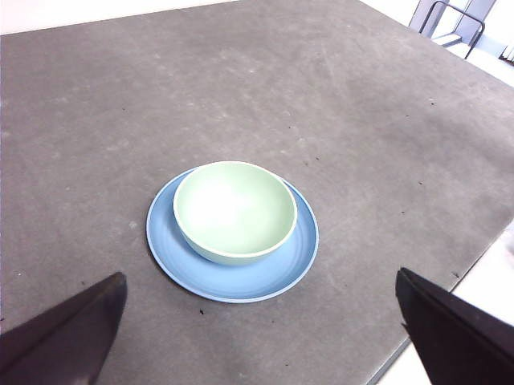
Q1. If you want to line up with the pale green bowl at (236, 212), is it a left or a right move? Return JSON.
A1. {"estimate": "left"}

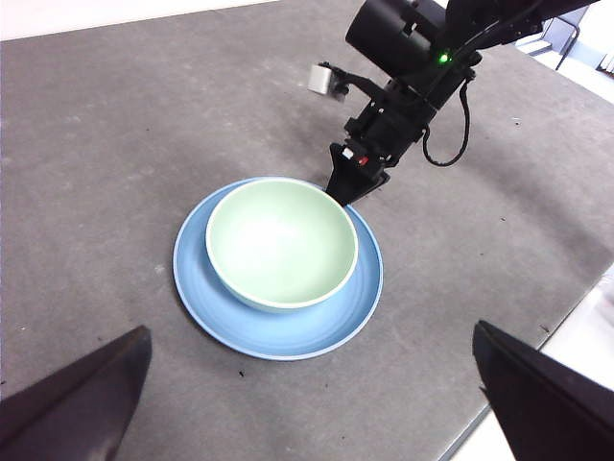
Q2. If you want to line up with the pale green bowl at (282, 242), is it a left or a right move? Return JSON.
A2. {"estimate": "left"}

